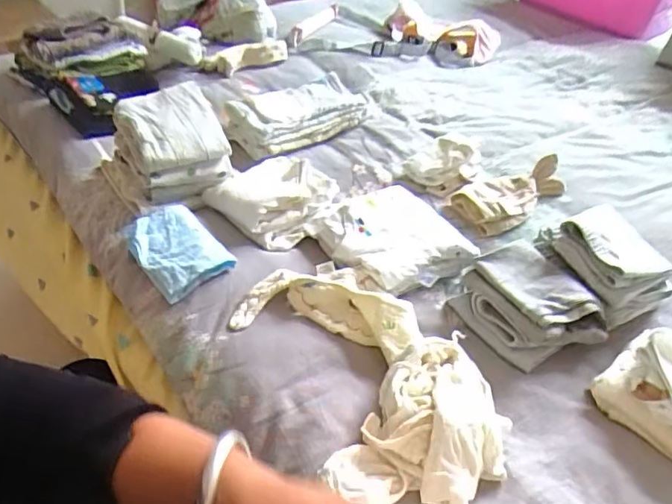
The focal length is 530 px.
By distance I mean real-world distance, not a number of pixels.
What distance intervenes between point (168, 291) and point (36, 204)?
339mm

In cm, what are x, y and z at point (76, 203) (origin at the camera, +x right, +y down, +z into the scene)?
(-34.9, -6.5, 69.1)

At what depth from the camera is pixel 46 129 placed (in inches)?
31.13

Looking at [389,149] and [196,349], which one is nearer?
[196,349]

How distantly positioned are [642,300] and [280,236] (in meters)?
0.443

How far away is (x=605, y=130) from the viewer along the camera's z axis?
106.8cm

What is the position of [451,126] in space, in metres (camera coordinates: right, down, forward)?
(0.211, -0.230, 0.977)

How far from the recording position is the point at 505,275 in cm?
60.7

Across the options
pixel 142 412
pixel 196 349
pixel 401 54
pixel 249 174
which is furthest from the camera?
pixel 401 54

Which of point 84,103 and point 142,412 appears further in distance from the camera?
point 84,103

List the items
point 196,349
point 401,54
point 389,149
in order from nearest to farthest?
point 196,349, point 389,149, point 401,54

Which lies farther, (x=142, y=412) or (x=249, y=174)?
(x=249, y=174)

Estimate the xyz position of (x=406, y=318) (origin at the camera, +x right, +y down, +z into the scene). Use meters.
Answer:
(0.074, 0.070, 0.559)

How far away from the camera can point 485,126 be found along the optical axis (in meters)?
0.995

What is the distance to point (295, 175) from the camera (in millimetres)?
719

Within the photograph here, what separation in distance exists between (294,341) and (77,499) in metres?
0.286

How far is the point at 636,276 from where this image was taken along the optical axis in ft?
2.058

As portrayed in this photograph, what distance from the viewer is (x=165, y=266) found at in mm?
583

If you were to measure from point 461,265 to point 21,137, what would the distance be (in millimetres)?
691

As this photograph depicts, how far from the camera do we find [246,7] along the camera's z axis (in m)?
1.094

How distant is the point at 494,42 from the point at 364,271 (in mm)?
1190

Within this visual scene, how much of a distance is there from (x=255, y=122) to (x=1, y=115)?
0.428m

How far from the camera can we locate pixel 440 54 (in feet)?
4.500
